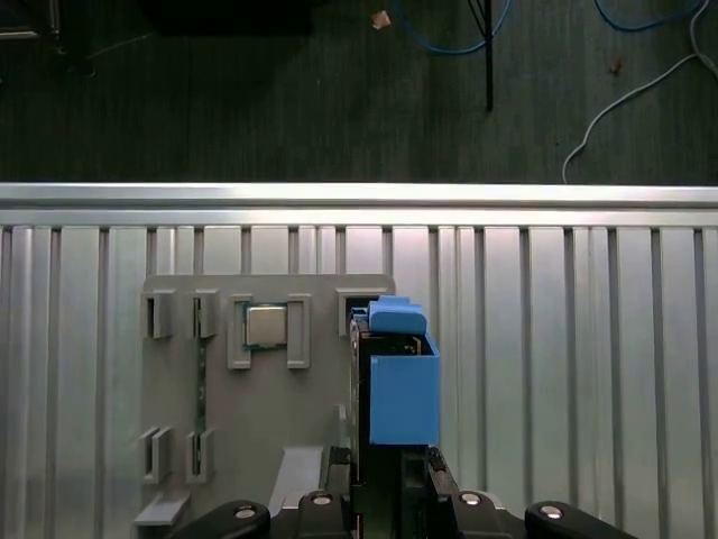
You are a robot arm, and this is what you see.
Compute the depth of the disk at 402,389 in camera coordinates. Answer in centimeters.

12.1

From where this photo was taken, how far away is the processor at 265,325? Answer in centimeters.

35.3

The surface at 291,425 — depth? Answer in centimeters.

36.1

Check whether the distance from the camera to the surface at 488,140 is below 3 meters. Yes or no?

Yes

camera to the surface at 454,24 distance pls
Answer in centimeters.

124.7

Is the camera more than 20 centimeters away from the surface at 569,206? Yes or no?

Yes

